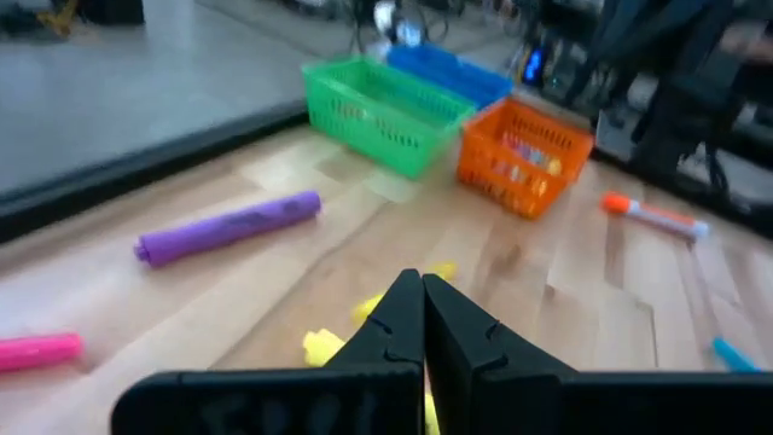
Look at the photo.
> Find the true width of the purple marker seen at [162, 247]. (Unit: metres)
Approximately 0.018 metres
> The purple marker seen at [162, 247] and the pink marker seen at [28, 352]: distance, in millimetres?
Approximately 72 millimetres
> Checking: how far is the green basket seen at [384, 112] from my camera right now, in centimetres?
Approximately 34.2 centimetres
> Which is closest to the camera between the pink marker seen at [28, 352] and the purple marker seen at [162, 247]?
The pink marker
